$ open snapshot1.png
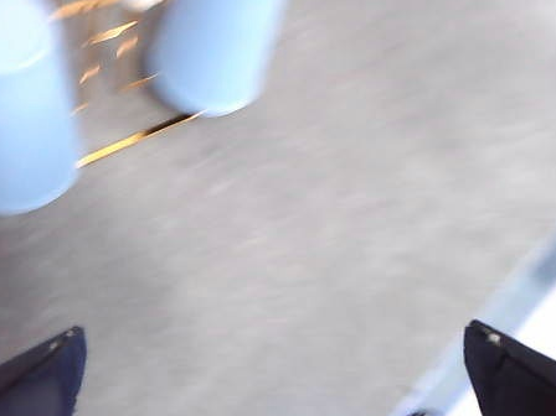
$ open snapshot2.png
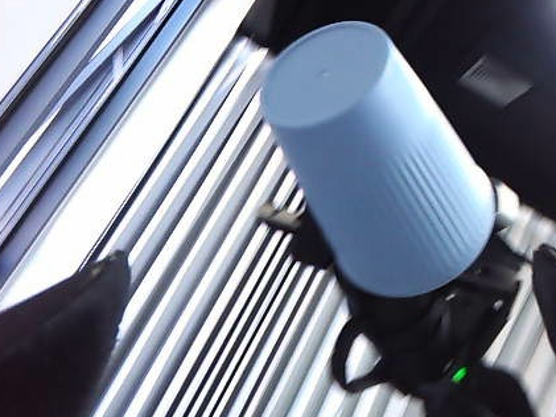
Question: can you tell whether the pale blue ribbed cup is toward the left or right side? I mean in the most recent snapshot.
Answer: right

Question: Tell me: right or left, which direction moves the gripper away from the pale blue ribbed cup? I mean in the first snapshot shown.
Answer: right

